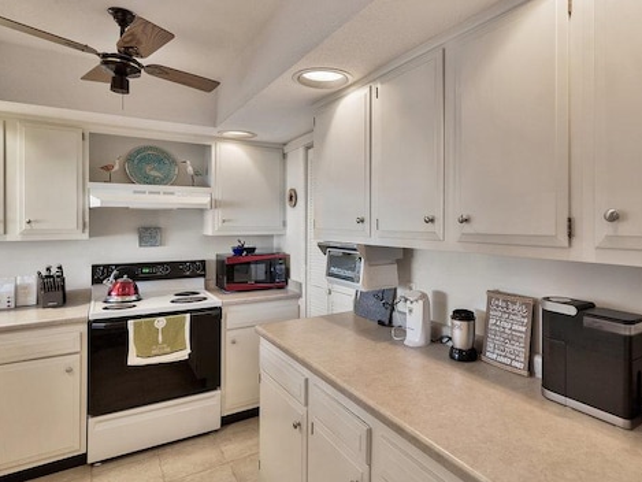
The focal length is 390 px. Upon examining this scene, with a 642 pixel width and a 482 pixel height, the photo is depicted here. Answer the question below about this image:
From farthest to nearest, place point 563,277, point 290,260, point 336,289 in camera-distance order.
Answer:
1. point 290,260
2. point 336,289
3. point 563,277

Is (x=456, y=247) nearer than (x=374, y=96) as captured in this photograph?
Yes

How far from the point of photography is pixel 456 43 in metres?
1.39

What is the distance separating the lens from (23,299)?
2.97 m

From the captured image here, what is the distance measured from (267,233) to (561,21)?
2.91 m

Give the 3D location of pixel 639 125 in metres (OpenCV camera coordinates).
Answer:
(0.78, -0.28, 0.87)

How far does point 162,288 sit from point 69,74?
1633 millimetres

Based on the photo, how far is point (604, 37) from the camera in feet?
3.07

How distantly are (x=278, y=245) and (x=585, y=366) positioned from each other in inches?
118

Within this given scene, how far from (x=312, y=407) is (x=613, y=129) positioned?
4.91 feet

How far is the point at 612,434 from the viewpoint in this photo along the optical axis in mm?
1036

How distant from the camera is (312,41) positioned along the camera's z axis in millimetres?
1632

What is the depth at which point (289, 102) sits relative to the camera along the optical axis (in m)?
2.33

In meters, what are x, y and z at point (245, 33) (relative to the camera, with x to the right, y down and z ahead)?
(-0.41, -1.16, 2.22)

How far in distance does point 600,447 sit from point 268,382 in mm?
1579

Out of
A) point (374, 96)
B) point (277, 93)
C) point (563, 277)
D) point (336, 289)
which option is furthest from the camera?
point (336, 289)

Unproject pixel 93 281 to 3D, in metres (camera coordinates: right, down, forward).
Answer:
(-1.69, 0.30, 3.23)

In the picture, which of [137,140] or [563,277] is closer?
[563,277]

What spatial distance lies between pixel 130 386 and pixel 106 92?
1.95m

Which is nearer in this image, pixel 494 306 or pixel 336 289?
pixel 494 306

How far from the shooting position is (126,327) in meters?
2.76

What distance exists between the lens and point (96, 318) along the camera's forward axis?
2714 mm

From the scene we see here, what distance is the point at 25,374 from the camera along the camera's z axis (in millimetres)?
2610
